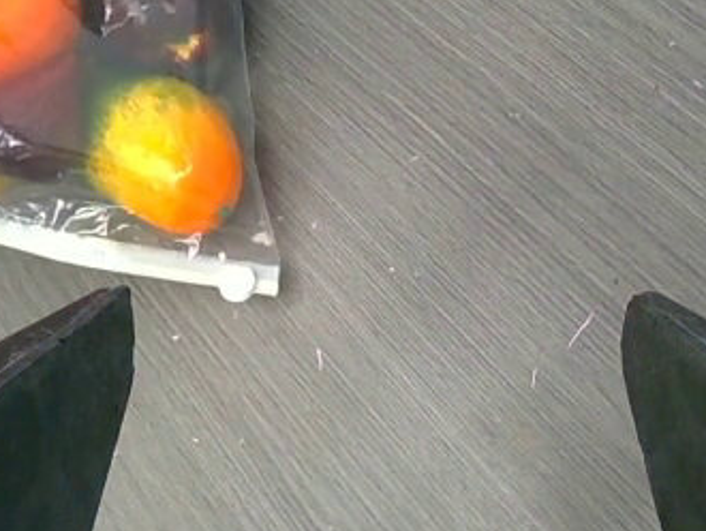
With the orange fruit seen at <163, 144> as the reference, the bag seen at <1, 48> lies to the left in the picture.
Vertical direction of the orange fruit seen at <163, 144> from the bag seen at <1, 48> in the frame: down
